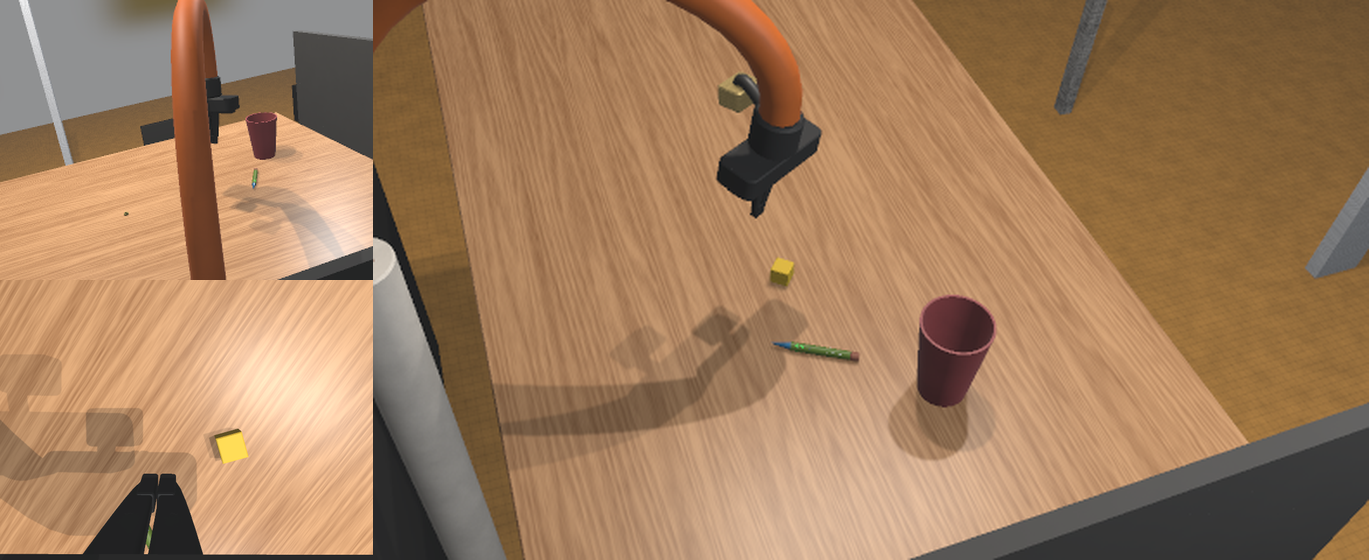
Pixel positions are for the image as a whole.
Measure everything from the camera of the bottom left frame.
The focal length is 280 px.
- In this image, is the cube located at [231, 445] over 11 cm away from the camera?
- yes
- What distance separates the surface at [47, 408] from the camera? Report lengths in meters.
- I'd say 0.269 m.
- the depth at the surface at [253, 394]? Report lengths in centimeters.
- The camera is 26.0 cm from the surface at [253, 394].
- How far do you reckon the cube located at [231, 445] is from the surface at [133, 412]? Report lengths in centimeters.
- Close to 9.8 cm.
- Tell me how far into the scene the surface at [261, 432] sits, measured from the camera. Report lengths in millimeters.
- 263 mm from the camera.
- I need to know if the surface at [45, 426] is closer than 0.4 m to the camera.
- yes
